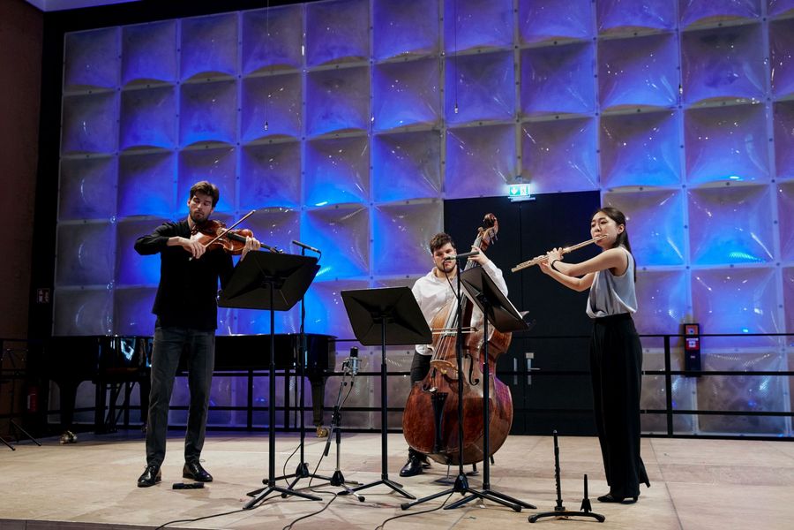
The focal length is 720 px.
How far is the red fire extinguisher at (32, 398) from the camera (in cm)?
810.5
